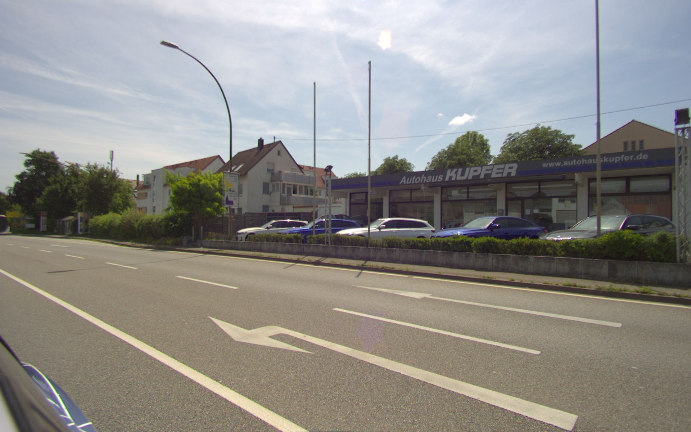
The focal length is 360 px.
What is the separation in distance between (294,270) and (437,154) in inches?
1571

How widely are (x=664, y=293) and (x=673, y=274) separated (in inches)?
51.2

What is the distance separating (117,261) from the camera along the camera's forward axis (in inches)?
570

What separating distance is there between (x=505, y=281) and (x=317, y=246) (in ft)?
25.0

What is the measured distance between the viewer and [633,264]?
7.57 m

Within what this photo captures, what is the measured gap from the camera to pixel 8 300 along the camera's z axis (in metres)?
7.17

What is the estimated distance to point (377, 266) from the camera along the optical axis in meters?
10.7

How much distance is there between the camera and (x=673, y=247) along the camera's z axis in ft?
23.8

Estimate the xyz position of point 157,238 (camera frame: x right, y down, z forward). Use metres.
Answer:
(-12.24, 1.54, 24.09)

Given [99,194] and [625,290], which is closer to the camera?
[625,290]

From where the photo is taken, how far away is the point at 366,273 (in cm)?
1007

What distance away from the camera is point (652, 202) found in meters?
19.7

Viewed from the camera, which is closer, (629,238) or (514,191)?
(629,238)

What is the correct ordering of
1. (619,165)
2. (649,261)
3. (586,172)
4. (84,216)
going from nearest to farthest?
(649,261)
(619,165)
(586,172)
(84,216)

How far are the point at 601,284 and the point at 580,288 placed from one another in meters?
0.36

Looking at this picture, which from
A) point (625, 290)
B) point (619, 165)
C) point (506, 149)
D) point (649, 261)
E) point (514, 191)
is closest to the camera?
point (625, 290)

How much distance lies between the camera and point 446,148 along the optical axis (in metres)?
47.9

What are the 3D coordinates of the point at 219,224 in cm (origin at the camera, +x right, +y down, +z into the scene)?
(-799, 61, 2374)

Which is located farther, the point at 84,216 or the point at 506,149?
the point at 84,216

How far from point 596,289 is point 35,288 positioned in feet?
39.7

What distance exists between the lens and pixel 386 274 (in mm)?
9950

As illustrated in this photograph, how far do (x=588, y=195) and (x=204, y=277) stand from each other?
18735 mm

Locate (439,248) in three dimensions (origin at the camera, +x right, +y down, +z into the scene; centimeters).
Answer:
(302, 99, 1090)
